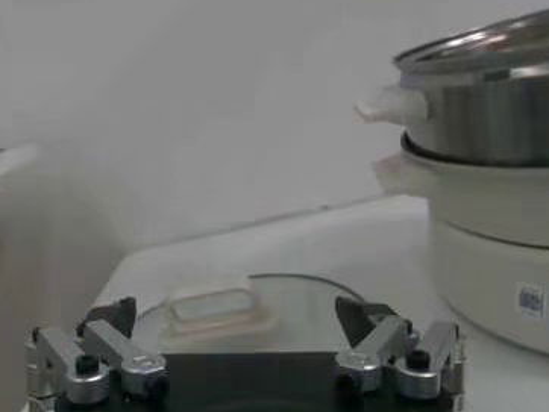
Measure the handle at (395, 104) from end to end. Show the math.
Physical span ≈ 5.0 cm
Endpoints: (363, 101), (428, 109)
Apparent span = √((428 - 363)² + (109 - 101)²) = 65 px
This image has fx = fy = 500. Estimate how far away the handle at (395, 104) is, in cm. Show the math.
Depth = focal length · physical span / apparent span = 500 · 5.0 / 65 = 38.5 cm
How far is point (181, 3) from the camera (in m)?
0.708
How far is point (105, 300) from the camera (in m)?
0.662
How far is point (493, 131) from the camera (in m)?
0.311
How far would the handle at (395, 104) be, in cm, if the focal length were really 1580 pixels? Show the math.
Depth = focal length · physical span / apparent span = 1580 · 5.0 / 65 = 121.5 cm
